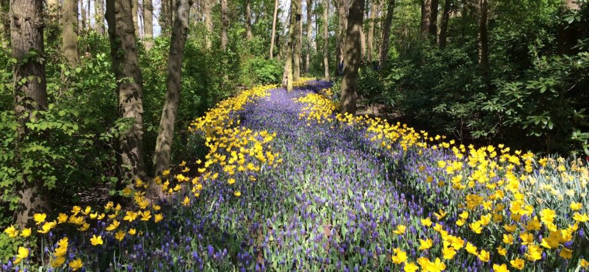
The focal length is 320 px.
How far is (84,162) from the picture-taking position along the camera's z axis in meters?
3.71

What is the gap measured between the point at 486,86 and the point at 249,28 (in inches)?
908

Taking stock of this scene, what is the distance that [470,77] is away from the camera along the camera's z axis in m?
6.96

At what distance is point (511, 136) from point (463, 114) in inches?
35.9

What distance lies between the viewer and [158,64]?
8898 millimetres

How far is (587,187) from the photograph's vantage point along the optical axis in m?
3.33

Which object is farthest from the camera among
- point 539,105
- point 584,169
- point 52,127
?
point 539,105

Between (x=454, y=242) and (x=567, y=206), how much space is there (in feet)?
5.63

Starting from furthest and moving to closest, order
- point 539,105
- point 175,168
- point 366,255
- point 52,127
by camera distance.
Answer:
point 175,168 > point 539,105 > point 52,127 > point 366,255

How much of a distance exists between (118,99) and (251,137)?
1.98 metres

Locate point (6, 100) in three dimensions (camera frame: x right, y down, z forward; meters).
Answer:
(-2.81, -0.35, 3.16)

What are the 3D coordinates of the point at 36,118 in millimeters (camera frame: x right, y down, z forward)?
(-2355, -163, 2943)

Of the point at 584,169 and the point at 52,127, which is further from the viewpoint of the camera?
the point at 584,169

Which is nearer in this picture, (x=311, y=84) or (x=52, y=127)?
(x=52, y=127)

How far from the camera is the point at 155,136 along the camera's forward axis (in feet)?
19.2

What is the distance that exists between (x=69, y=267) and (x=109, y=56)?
16.5 feet

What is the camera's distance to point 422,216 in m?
3.03

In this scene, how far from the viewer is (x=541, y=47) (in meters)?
6.17

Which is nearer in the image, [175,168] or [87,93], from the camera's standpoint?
[87,93]

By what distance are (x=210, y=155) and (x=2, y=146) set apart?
2.77 metres

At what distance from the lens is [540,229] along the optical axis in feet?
8.40

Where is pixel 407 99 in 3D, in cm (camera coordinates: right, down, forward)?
(286, -92, 818)

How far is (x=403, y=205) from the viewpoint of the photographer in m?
3.26
